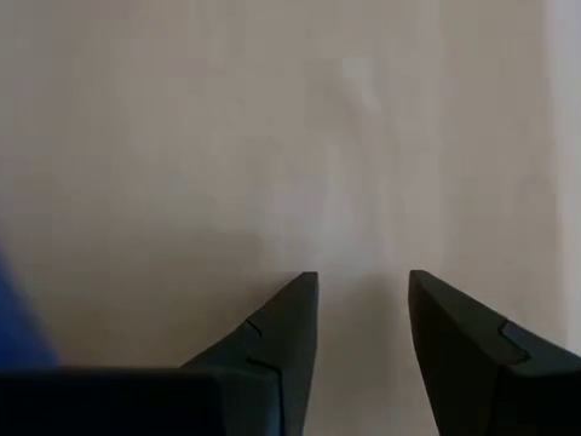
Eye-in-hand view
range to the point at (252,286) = 0.11 meters
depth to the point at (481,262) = 0.13 meters
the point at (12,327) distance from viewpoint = 0.10 meters
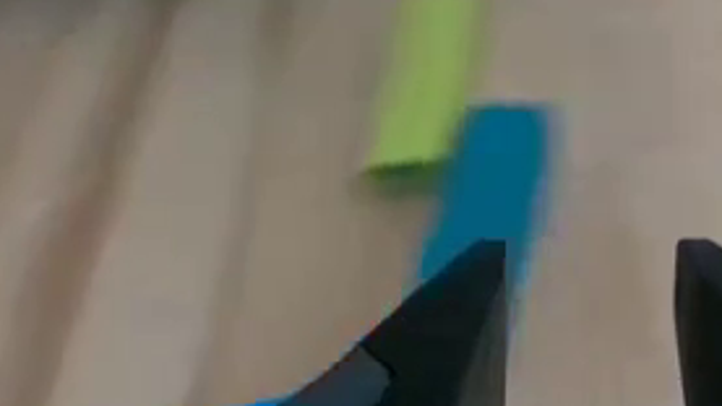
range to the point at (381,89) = 0.27 meters
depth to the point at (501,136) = 0.23 meters
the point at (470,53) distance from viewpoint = 0.27 meters
